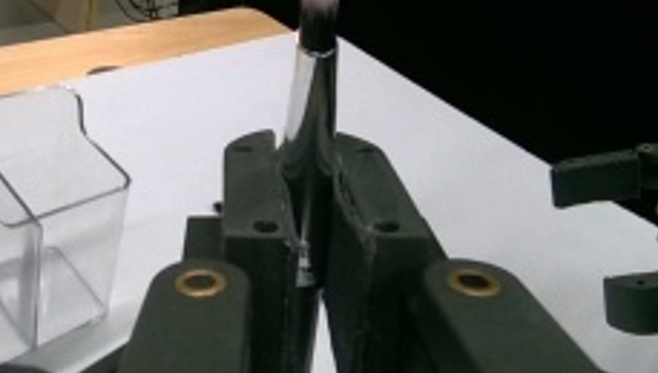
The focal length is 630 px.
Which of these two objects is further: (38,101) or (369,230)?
(38,101)

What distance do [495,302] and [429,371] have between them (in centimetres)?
1.2

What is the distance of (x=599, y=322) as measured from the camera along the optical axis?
1.374 ft

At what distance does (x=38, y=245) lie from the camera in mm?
224

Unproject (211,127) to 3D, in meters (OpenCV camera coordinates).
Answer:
(-0.089, -0.044, 0.457)

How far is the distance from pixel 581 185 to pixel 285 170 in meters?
0.273

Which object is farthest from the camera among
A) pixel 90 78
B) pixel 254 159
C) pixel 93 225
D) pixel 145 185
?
pixel 90 78

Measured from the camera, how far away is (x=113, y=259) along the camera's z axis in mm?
277

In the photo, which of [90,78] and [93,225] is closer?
[93,225]

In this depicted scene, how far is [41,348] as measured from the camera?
275mm

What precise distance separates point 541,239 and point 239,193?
1.378 feet

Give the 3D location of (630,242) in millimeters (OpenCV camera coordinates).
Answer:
(221, 41, 507)

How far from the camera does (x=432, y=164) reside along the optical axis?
20.16 inches

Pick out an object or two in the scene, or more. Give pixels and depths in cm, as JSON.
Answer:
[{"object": "thin black makeup brush", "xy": [314, 44], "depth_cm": 8.3}]

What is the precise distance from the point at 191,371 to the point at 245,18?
665 mm

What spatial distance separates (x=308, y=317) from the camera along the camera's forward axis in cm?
9.8

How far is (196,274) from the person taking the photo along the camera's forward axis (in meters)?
0.072

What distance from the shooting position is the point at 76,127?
268 mm
